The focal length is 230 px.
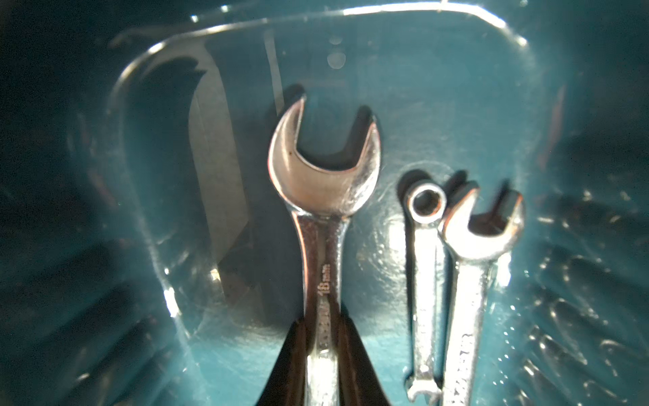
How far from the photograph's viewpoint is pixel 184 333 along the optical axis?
0.302ft

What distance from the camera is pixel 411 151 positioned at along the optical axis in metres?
0.071

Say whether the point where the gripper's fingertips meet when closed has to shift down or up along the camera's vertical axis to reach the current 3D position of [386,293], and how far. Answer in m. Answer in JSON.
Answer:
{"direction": "up", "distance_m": 0.017}

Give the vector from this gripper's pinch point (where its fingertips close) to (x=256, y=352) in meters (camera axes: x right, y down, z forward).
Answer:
(-0.028, 0.010, 0.002)

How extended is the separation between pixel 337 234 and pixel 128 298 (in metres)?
0.072

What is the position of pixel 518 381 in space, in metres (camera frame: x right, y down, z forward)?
(0.081, 0.070, 0.094)

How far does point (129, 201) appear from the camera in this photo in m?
0.072

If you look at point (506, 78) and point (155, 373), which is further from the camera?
point (155, 373)

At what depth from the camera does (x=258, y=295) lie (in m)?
0.088

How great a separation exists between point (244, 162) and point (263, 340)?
0.227 feet

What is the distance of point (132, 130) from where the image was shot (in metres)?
0.067

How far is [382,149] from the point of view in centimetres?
7.1

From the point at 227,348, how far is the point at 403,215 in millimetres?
87

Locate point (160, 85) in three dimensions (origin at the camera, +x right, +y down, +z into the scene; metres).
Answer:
(-0.046, -0.031, 0.065)

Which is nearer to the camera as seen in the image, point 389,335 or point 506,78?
point 506,78

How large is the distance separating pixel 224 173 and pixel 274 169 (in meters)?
0.017

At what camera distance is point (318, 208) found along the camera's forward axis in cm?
7.2

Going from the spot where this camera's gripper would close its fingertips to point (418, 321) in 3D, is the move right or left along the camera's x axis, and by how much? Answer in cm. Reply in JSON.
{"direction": "right", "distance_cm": 3.8}

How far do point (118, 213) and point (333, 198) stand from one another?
0.224ft

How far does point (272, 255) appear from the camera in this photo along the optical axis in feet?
0.271

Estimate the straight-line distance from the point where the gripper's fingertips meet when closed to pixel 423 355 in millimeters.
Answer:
44

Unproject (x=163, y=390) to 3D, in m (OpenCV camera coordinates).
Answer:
(-0.062, 0.069, 0.089)

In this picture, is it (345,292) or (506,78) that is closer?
(506,78)

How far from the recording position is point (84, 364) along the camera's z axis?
0.064 metres

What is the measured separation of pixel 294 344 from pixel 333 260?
3.0cm
